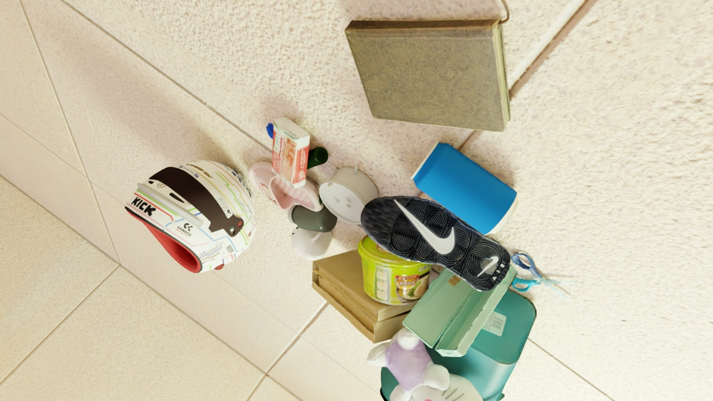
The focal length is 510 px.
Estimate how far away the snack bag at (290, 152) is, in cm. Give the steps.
Opposite edges: (291, 120), (289, 184)
True span across the view ~ 11.8 cm
Apparent span = sqrt((291 - 289)**2 + (184 - 120)**2) = 64 px
Distance from the camera = focal length * true span / apparent span = 510 * 11.8 / 64 = 94.0 cm
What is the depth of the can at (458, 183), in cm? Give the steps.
Opposite edges: (424, 159), (507, 218)
True span across the view ~ 15.0 cm
Apparent span = sqrt((507 - 424)**2 + (218 - 159)**2) = 102 px
Distance from the camera = focal length * true span / apparent span = 510 * 15.0 / 102 = 75.0 cm
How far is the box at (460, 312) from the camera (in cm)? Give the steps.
Opposite edges: (511, 266), (451, 357)
True span across the view ~ 18.4 cm
Apparent span = sqrt((511 - 451)**2 + (357 - 266)**2) = 109 px
Distance from the camera = focal length * true span / apparent span = 510 * 18.4 / 109 = 86.1 cm
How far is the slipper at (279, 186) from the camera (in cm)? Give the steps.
Opposite edges: (248, 172), (322, 207)
True span across the view ~ 17.4 cm
Apparent span = sqrt((322 - 248)**2 + (207 - 172)**2) = 82 px
Distance from the camera = focal length * true span / apparent span = 510 * 17.4 / 82 = 108.2 cm
